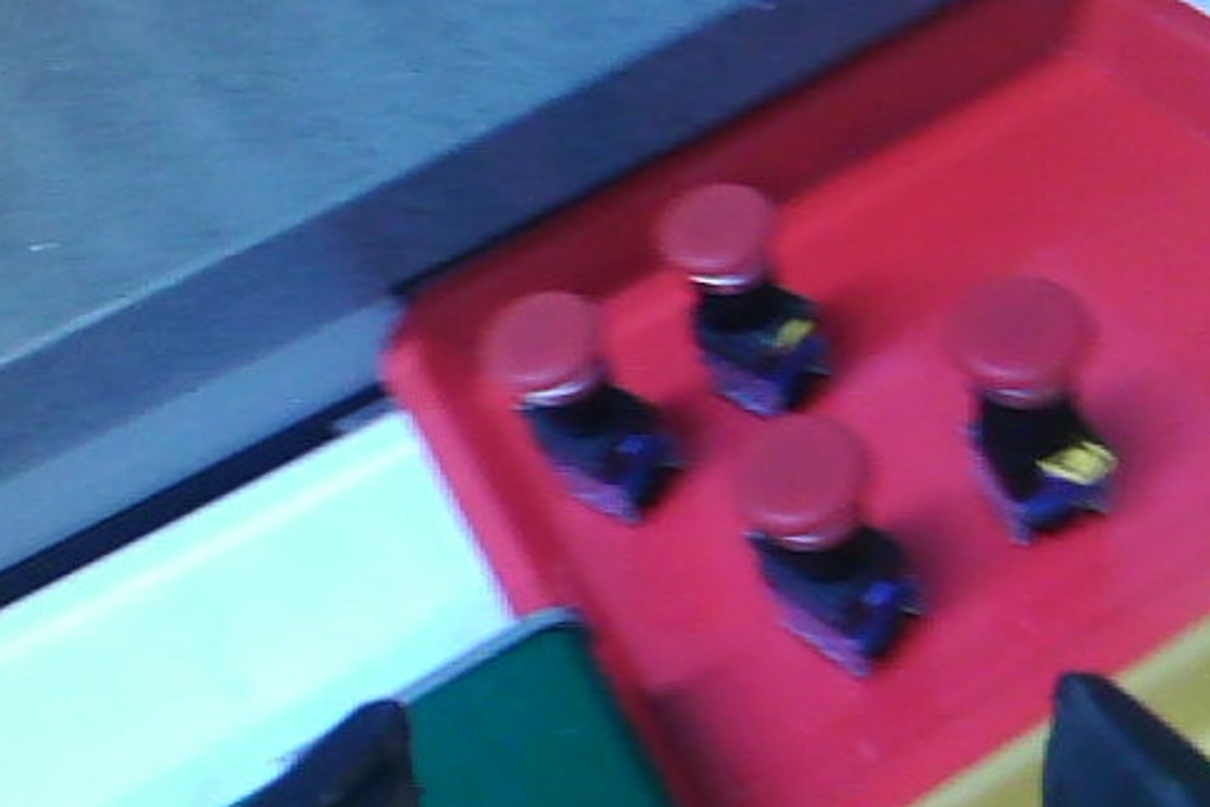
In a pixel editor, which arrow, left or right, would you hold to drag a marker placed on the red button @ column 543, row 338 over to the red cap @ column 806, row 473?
Right.
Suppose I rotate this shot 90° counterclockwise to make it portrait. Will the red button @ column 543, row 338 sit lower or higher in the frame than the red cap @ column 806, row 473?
Lower.
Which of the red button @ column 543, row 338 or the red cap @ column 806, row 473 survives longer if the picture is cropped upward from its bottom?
The red button.
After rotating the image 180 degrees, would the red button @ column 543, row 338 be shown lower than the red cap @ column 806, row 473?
Yes.
